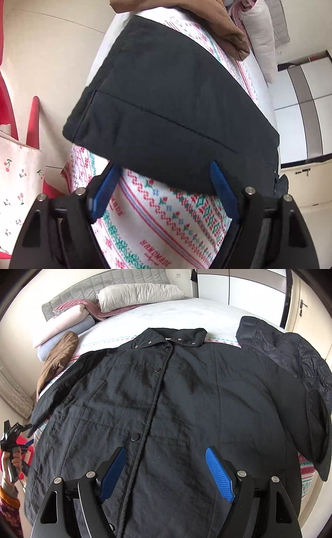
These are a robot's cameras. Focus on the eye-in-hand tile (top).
Depth check: is the spot at pixel column 275, row 110 in front of the spot at pixel column 269, row 75 from the camera's point of view? no
Which is the closer of the two, the spot at pixel column 161, row 113 or the spot at pixel column 208, row 100? the spot at pixel column 161, row 113
Who's closer to the camera, the spot at pixel column 98, row 187 or the spot at pixel column 243, row 80? the spot at pixel column 98, row 187
Determine the distance from the spot at pixel column 225, row 187 to the spot at pixel column 98, row 187. (in mm) Roughly is fine. ~77 millimetres
So is the spot at pixel column 225, row 187 further from the camera than 38 millimetres, would you say? yes
If you measured straight from the spot at pixel column 208, row 100 to the spot at pixel column 161, row 113 with a ruler, what would you get, in mm? Roughly is fine. ~58 millimetres
